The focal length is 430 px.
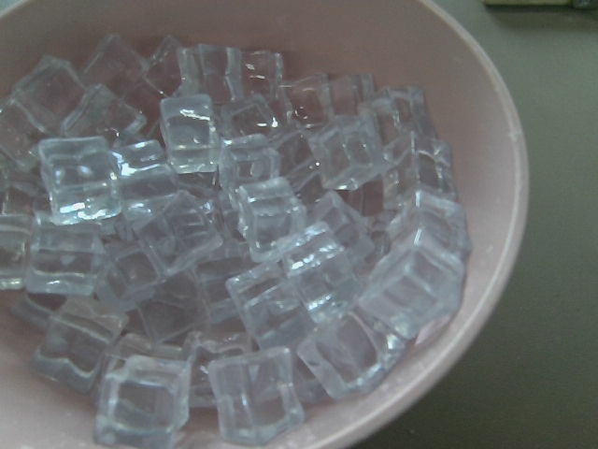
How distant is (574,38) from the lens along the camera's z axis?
11.07 inches

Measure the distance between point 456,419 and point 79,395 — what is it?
6.08 inches

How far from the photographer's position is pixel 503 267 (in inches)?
5.52

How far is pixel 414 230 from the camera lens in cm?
16.6

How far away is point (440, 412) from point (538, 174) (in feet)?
0.45

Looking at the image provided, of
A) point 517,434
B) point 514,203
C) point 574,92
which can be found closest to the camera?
point 514,203

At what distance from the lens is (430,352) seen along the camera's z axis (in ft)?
0.45

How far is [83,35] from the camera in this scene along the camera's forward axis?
209 mm

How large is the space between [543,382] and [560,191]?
102 mm

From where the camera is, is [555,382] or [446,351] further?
[555,382]

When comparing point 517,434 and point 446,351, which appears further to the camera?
point 517,434

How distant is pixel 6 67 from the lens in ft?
0.64

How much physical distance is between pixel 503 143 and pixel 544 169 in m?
0.09

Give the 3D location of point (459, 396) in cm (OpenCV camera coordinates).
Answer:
(6.9, 7.2, 18.6)

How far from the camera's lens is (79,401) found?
0.17 meters

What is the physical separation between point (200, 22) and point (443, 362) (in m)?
0.20

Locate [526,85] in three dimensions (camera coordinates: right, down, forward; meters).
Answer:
(0.138, -0.086, 0.264)

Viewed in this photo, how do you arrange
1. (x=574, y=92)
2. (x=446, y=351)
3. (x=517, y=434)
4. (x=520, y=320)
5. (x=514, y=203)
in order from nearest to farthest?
(x=446, y=351) → (x=514, y=203) → (x=517, y=434) → (x=520, y=320) → (x=574, y=92)

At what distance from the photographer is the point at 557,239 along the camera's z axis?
0.22 meters

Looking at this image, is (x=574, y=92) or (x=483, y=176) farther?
(x=574, y=92)

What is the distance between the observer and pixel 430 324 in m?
0.15

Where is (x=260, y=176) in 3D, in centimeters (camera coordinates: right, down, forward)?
(-1.8, -2.3, 20.0)

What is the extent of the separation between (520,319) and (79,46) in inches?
9.73
